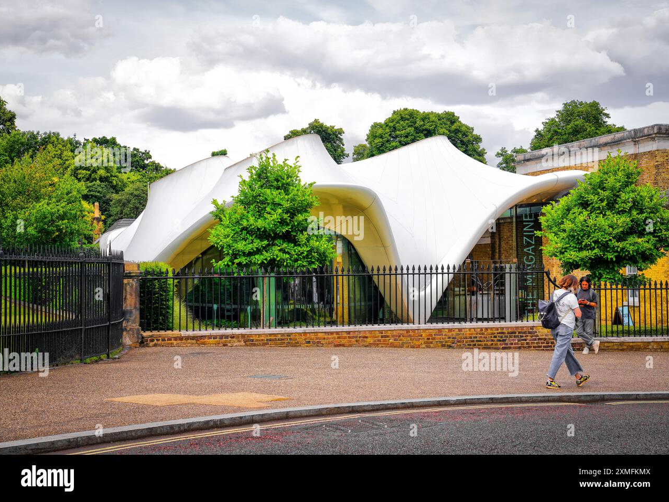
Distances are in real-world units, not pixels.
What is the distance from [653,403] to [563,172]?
1963cm

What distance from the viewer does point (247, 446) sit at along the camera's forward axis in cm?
644

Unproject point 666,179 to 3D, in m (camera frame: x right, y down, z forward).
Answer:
(15.23, -3.27, 31.45)

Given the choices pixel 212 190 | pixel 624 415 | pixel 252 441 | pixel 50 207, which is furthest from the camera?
pixel 50 207

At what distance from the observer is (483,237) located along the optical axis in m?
34.9

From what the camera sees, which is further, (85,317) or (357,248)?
(357,248)

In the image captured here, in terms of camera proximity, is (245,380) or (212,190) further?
(212,190)

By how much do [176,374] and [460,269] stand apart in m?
17.2

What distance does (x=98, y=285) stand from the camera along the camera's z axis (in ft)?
44.0

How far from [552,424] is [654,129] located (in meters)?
27.8

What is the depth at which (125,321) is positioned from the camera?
15374 millimetres

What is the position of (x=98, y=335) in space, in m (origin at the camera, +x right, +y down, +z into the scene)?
(-4.56, 1.64, 13.27)

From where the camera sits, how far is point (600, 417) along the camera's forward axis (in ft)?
26.3

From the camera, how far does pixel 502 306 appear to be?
2696 centimetres

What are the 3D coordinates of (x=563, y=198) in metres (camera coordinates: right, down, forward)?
(7.50, -1.71, 22.43)

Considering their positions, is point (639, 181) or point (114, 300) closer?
point (114, 300)

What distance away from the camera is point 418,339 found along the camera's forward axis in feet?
55.6

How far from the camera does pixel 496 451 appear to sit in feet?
20.1

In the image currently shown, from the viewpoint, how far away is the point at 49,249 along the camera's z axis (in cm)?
1167

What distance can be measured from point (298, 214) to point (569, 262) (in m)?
8.64

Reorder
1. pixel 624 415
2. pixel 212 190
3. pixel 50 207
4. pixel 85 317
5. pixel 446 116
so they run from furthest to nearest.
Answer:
pixel 446 116 → pixel 50 207 → pixel 212 190 → pixel 85 317 → pixel 624 415

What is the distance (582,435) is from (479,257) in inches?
1140

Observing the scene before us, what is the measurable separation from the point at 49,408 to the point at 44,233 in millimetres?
26523
